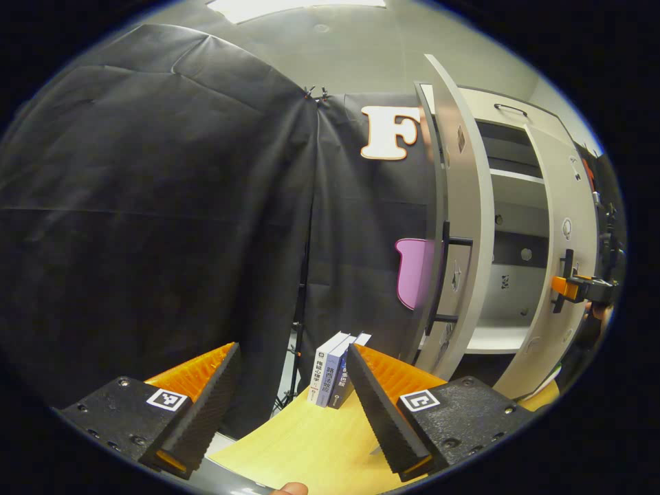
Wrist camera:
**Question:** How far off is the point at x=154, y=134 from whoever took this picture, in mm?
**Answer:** 256mm

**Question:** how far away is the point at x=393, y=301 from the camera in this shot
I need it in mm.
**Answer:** 795mm

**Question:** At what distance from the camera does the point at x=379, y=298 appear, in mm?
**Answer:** 813mm

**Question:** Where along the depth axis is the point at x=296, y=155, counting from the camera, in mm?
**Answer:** 711mm

